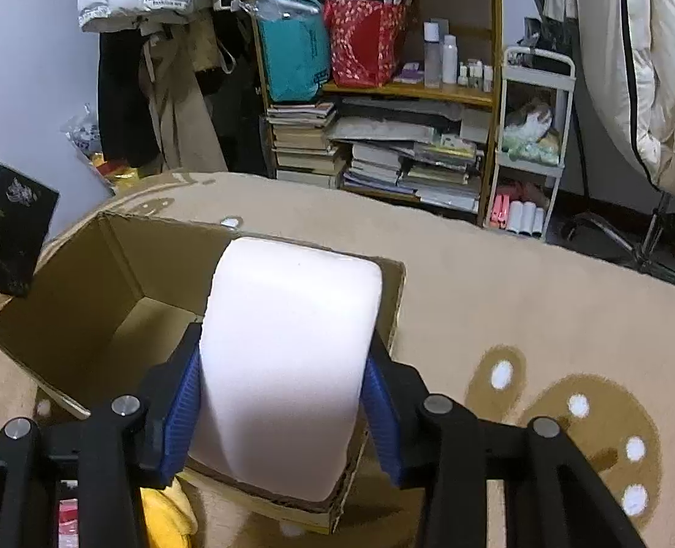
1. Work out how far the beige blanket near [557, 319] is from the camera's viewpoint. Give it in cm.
That's 32.2 centimeters.
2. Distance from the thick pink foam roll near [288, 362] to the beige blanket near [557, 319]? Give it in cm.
Around 32.0 centimeters, point to point.
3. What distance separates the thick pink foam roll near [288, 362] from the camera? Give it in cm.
It's about 10.0 centimeters away.
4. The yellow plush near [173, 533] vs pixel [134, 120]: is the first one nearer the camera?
yes
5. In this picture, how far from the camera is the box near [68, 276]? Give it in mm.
Roughly 239 millimeters.
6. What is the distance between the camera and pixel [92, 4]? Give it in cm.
I'd estimate 55.6 centimeters.
